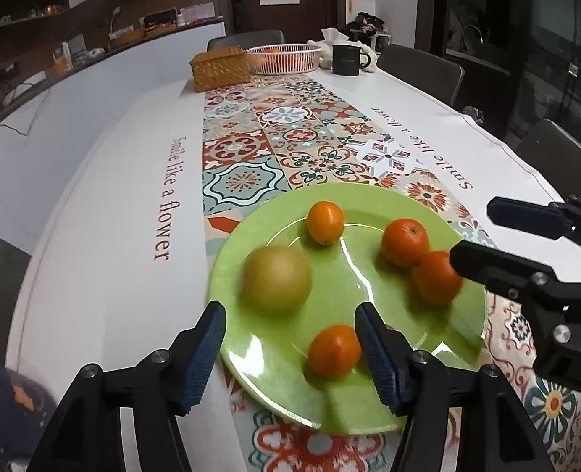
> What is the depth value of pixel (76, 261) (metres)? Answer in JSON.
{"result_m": 0.228}
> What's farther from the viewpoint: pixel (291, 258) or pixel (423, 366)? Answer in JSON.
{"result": "pixel (291, 258)"}
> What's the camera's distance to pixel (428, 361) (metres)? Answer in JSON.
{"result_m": 0.067}
